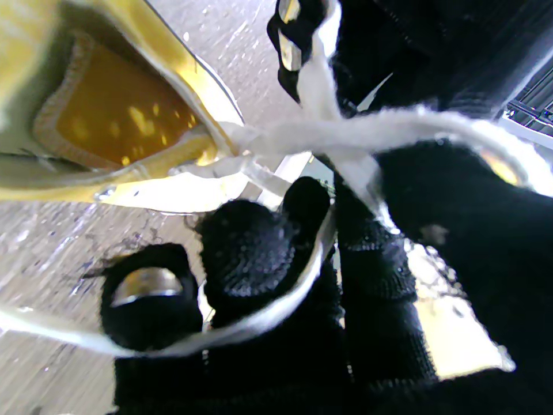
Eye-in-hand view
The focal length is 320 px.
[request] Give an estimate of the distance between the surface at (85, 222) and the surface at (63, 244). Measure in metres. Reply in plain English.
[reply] The surface at (85, 222) and the surface at (63, 244) sit about 0.015 metres from each other.
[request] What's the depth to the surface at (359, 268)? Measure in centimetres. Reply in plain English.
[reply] The surface at (359, 268) lies at roughly 10.4 centimetres from the camera.
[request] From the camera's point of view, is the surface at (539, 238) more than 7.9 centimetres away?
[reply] no
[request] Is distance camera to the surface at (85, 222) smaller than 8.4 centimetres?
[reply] no
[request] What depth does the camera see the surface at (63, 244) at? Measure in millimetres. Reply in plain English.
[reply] The estimated depth of the surface at (63, 244) from the camera is 169 millimetres.
